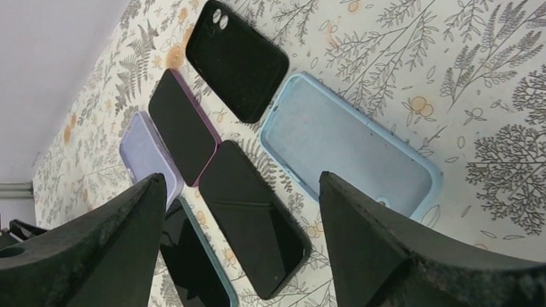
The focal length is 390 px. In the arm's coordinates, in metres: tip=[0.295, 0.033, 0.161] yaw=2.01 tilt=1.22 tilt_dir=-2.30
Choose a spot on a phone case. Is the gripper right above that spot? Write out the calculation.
Phone case: at (319, 136)
Spot straight below the gripper: (415, 188)
Error right in the picture ≈ -0.074 m
Error up in the picture ≈ 0.042 m
Picture right, in the arm's axes = (cos(yaw), sin(yaw)) = (cos(2.01), sin(2.01)) = (-0.425, 0.905)
Picture up, in the arm's axes = (-sin(yaw), cos(yaw)) = (-0.905, -0.425)
Move = error right * picture right + error up * picture up = -0.074 * (-0.425, 0.905) + 0.042 * (-0.905, -0.425) = (-0.007, -0.085) m
Goal = tip + move = (0.295, 0.033) + (-0.007, -0.085) = (0.288, -0.052) m
Distance to move = sqrt((-0.007)^2 + (-0.085)^2) = 0.085 m
Lined up (within 0.02 m)? 0.085 >= 0.02, so no
